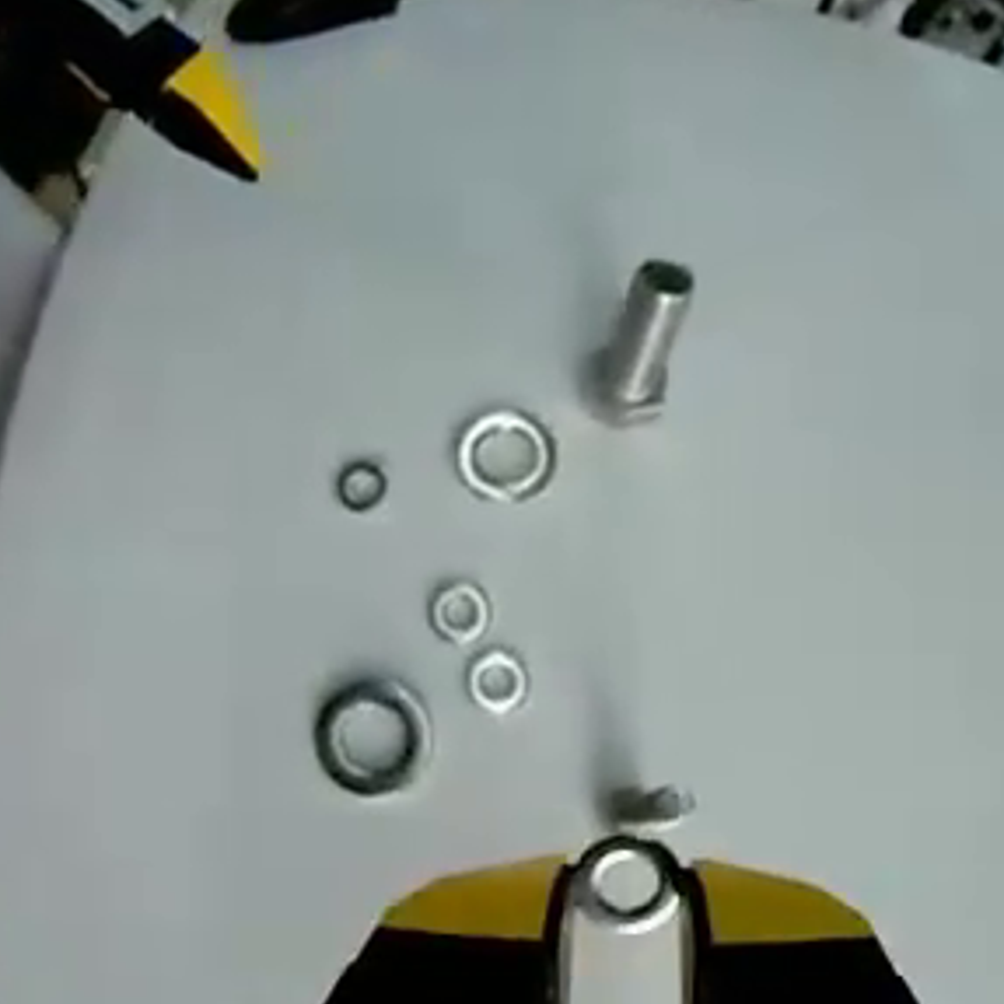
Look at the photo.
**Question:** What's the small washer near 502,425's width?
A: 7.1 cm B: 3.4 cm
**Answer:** B: 3.4 cm

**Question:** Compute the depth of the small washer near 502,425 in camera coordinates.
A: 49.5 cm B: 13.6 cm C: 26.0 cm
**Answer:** C: 26.0 cm

